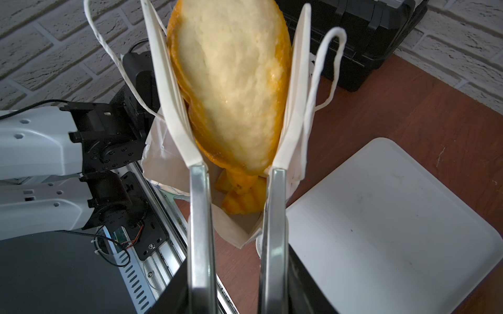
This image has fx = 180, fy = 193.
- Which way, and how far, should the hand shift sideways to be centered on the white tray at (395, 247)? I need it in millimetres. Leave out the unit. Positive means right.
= +289
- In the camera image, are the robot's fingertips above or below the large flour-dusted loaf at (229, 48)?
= below
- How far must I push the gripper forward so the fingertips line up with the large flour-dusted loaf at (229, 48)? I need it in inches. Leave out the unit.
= 1.9
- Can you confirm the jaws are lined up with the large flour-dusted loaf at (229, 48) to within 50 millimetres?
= no
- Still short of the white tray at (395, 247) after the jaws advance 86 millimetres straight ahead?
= yes
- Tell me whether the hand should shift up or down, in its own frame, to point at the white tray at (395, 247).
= down
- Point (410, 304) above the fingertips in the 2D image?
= no
